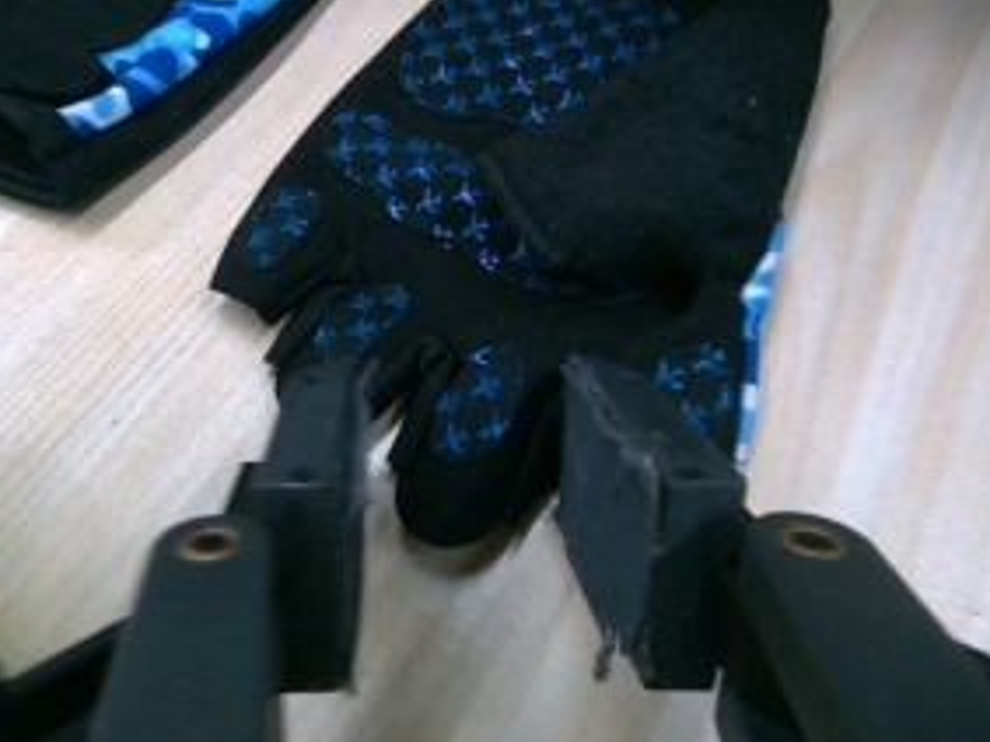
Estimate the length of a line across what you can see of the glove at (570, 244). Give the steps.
Actual span ≈ 8.1 cm
Endpoints: (272, 178), (740, 283)
Span in pixels = √((740 − 272)² + (283 − 178)²) = 480 px
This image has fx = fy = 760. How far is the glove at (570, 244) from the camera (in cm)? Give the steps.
Depth = focal length × actual span / span in pixels = 760 × 8.1 / 480 = 12.8 cm
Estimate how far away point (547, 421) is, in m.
0.109
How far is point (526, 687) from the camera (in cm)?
10.3
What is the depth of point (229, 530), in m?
0.071
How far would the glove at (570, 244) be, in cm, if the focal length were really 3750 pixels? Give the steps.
Depth = focal length × actual span / span in pixels = 3750 × 8.1 / 480 = 63.3 cm
